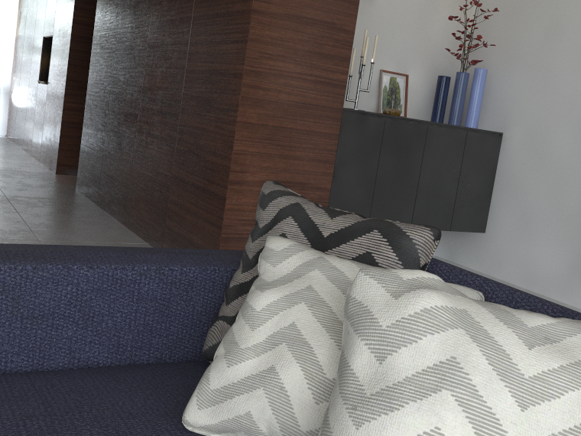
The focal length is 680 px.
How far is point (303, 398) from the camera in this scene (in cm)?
102

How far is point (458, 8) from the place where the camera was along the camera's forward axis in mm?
4020

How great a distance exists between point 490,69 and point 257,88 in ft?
5.54

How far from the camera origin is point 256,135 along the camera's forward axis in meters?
3.03

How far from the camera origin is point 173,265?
1400 mm

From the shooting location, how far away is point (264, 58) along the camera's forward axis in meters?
2.97

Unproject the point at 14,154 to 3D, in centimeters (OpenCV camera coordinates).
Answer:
(-298, -68, 717)

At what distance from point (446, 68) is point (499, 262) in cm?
119

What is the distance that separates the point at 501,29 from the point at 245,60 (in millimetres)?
1788

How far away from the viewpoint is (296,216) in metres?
1.39

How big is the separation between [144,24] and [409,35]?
164 centimetres

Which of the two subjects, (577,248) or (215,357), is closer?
(215,357)

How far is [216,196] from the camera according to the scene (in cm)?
310

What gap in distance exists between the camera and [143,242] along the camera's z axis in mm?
3873

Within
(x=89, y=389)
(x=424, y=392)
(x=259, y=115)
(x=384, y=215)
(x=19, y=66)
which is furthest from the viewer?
(x=19, y=66)

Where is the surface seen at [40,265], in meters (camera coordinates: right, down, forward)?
(-0.47, 0.09, 1.26)

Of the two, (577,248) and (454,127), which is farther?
(454,127)

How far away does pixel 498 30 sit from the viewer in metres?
3.94

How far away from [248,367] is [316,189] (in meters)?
2.21

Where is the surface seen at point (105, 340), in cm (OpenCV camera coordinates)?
(-37, 24, 135)

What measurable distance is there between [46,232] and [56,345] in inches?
103

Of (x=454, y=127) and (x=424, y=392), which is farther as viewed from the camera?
(x=454, y=127)

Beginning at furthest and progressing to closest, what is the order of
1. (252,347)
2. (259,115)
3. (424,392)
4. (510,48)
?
1. (510,48)
2. (259,115)
3. (252,347)
4. (424,392)
